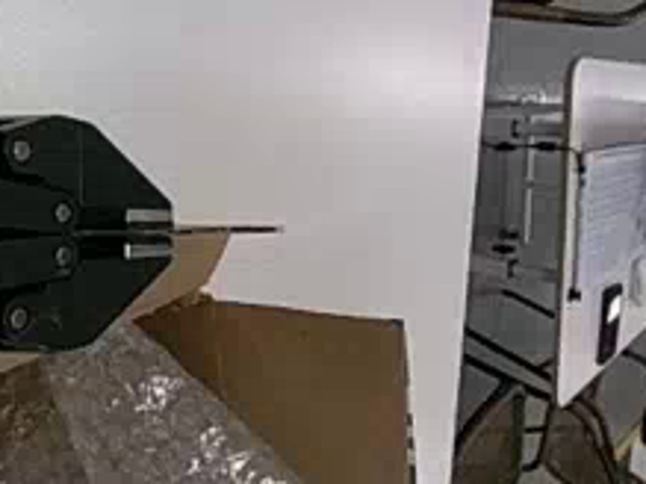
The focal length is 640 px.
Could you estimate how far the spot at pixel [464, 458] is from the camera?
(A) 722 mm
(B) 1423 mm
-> (B)
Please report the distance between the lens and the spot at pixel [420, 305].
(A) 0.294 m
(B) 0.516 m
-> (B)
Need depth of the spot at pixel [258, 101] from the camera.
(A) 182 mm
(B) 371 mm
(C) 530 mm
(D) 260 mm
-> (B)
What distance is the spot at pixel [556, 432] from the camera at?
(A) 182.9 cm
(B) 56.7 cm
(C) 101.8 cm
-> (A)
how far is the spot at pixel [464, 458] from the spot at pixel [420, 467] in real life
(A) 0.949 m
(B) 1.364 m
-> (A)
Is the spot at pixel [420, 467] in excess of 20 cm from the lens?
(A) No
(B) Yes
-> (B)
